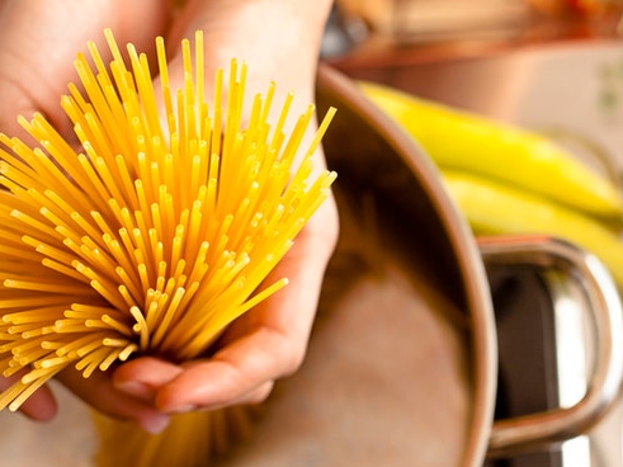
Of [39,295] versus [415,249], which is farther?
[415,249]

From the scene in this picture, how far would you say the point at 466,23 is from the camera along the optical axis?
0.73m

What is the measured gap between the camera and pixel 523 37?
0.72 metres

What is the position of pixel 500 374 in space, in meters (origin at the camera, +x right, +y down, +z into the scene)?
(0.10, 0.07, 0.57)

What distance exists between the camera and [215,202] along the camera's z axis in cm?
33

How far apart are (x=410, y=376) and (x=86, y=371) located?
17 centimetres

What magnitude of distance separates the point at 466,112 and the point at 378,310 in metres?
0.20

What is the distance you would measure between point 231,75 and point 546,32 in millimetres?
468

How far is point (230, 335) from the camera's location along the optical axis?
0.41 metres

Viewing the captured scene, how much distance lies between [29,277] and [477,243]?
0.60 feet

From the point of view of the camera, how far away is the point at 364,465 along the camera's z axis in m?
0.46

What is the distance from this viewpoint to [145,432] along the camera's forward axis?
462 millimetres

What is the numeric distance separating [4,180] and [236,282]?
2.7 inches

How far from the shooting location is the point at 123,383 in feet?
1.19

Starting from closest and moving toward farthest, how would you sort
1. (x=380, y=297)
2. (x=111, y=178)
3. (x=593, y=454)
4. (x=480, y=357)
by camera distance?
(x=111, y=178) → (x=480, y=357) → (x=380, y=297) → (x=593, y=454)

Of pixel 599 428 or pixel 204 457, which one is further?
pixel 599 428

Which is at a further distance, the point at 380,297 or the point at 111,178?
the point at 380,297

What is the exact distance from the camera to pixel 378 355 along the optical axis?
479mm

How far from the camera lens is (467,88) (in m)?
0.64

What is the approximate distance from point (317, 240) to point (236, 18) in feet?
0.30

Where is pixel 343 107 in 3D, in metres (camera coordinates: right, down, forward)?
(0.01, -0.05, 0.45)

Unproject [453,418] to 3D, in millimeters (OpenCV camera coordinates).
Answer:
(56, 74, 442)

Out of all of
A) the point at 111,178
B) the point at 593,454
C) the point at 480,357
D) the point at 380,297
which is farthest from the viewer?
the point at 593,454
